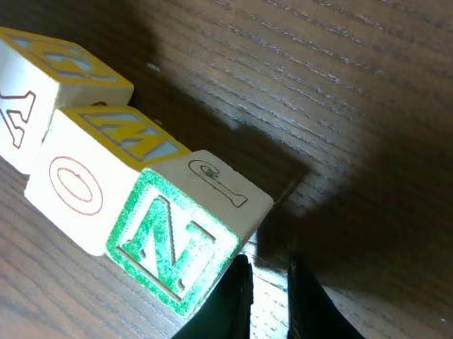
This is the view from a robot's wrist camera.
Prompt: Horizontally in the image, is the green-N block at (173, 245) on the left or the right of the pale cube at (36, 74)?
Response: right

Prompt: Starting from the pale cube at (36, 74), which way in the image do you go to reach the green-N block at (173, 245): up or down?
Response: down

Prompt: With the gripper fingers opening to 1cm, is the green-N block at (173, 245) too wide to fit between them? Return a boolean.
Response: true

